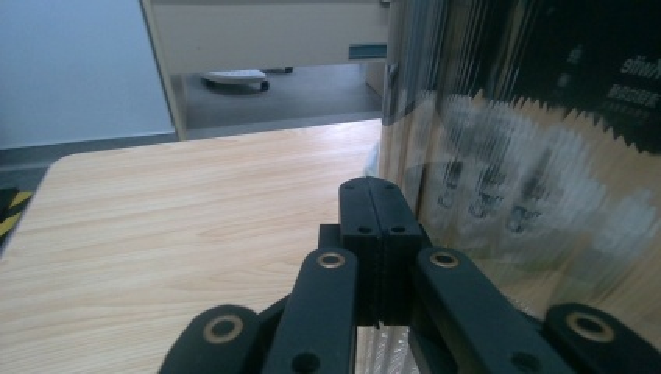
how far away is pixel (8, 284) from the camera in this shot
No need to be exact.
approx. 1 foot
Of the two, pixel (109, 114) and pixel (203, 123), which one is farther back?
pixel (203, 123)
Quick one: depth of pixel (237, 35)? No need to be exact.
approx. 4 feet
